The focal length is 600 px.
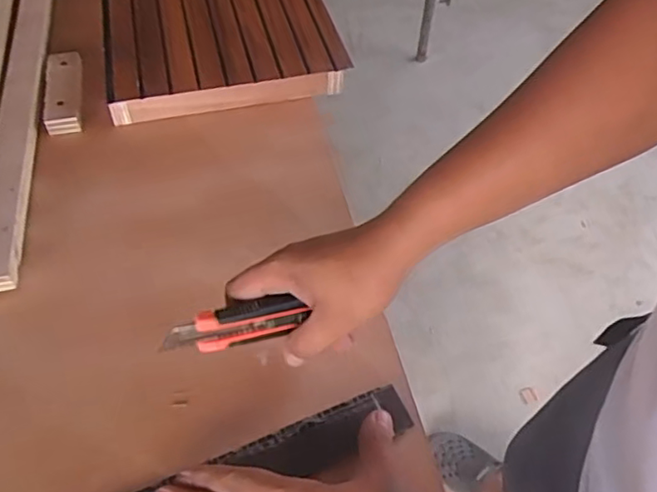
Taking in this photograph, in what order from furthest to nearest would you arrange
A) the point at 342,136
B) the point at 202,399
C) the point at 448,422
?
the point at 342,136 → the point at 448,422 → the point at 202,399

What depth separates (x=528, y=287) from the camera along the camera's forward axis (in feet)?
5.28

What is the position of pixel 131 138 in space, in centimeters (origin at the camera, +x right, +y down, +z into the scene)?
(-21.6, -11.8, 66.4)

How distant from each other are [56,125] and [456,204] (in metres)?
0.47

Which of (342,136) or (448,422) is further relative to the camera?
(342,136)

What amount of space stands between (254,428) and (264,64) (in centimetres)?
41.5

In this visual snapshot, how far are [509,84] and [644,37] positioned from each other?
2.20 metres

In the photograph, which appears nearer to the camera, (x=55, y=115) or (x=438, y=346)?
(x=55, y=115)

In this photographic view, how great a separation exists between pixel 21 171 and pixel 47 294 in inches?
5.86

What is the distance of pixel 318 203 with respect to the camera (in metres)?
0.59

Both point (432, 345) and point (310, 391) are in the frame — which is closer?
point (310, 391)

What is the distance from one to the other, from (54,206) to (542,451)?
0.60 meters

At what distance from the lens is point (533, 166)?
0.39m

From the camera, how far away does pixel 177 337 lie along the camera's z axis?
1.363 ft

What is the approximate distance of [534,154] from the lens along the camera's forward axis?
0.39 meters

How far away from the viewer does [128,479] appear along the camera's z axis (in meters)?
0.43

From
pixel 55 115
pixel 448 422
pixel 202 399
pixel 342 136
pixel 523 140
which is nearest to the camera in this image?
pixel 523 140

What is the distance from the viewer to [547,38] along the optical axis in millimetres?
2447

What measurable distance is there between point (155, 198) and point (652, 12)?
446mm

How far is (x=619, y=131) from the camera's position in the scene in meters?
0.38

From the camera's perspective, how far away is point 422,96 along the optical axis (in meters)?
2.32

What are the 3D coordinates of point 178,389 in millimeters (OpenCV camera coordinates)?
(-118, 112, 473)

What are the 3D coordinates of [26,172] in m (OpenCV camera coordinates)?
(-0.302, -0.074, 0.604)
